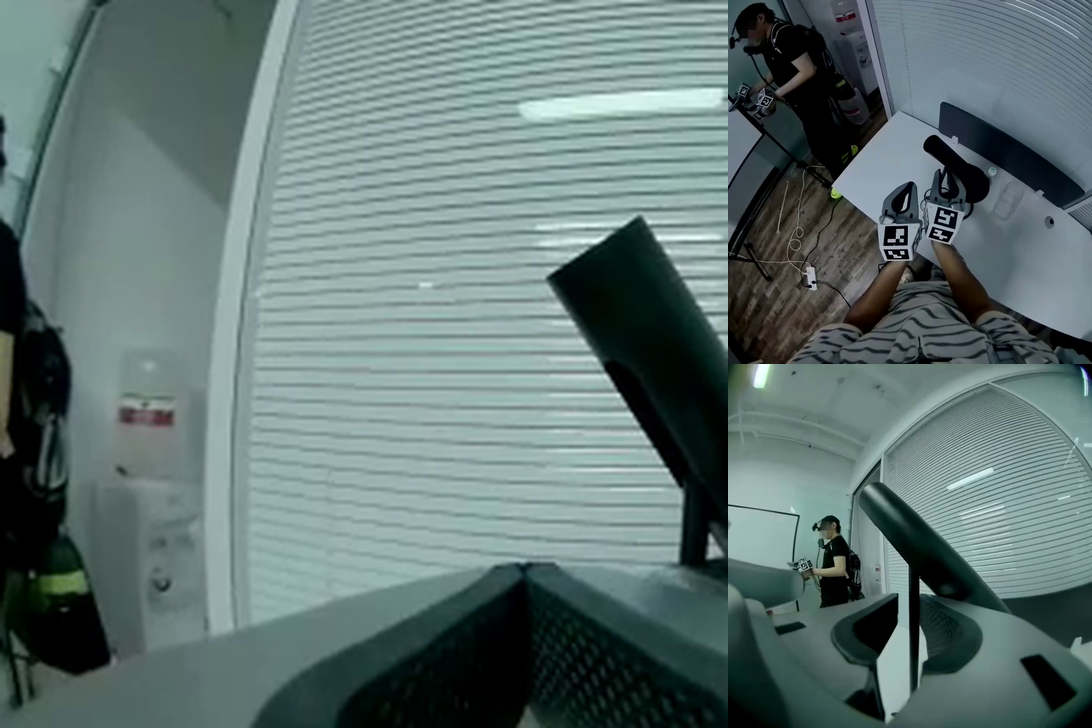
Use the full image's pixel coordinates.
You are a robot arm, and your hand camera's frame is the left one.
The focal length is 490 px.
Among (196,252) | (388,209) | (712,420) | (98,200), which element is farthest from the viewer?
(196,252)

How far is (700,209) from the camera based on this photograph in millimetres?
490

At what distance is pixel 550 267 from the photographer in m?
0.581

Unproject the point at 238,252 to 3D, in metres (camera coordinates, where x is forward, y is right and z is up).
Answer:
(0.785, -0.201, 0.174)

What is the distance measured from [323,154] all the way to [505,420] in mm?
504

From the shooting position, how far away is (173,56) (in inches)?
57.74

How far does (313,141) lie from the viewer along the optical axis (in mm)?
772

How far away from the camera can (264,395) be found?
2.511 feet

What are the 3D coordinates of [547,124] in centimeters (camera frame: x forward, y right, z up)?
(59.5, 24.0, 33.5)

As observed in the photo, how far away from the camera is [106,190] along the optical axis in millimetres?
1444

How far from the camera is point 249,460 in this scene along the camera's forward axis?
76.9 centimetres

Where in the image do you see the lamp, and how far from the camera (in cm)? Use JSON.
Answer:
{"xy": [664, 384], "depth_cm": 15.6}

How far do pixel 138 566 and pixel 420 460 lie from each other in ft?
4.540

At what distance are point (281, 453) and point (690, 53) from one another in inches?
32.86

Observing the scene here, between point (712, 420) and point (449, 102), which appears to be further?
point (449, 102)

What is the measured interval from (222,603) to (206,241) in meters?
1.270

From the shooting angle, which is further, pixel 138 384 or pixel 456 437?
pixel 138 384

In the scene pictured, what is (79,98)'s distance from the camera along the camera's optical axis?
1.299 m
